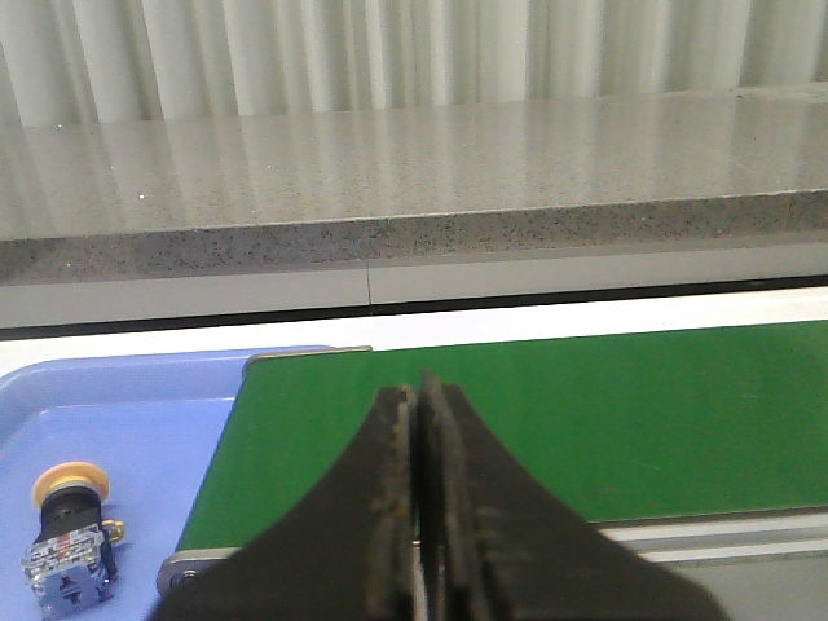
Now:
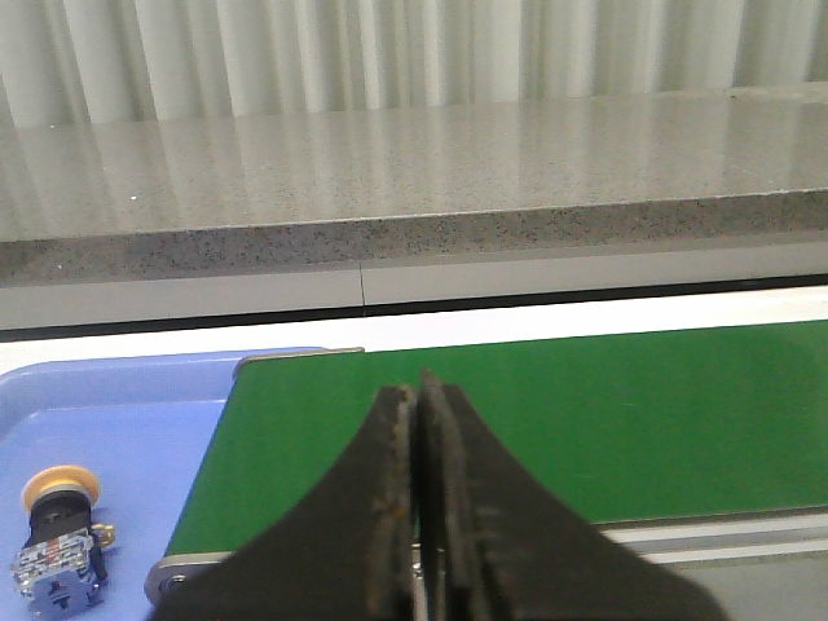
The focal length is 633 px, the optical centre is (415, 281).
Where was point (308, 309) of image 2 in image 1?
[315, 308]
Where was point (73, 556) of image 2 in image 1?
[83, 552]
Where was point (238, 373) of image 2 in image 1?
[246, 371]
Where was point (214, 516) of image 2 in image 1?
[223, 513]
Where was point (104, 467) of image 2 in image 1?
[113, 464]
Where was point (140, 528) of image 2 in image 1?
[149, 524]
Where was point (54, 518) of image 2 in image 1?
[65, 514]
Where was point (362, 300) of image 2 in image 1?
[368, 300]
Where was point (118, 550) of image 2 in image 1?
[128, 546]
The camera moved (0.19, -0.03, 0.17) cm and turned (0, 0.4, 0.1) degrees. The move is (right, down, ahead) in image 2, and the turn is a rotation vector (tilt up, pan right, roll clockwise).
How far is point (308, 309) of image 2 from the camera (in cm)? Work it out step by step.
In image 1: (315, 308)
Lens distortion: small
With the camera's turn undone = (315, 308) rotated by (0, -0.4, -0.1) degrees = (311, 308)
Disparity in x = 311 - 308 = 3 px, too small to triangulate
Depth by eye ≈ 59.7 cm
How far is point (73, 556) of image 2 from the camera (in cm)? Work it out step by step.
In image 1: (83, 552)
Lens distortion: small
With the camera's turn undone = (83, 552) rotated by (0, -0.4, -0.1) degrees = (78, 554)
Disparity in x = 78 - 73 = 5 px, too small to triangulate
Depth by eye ≈ 31.0 cm
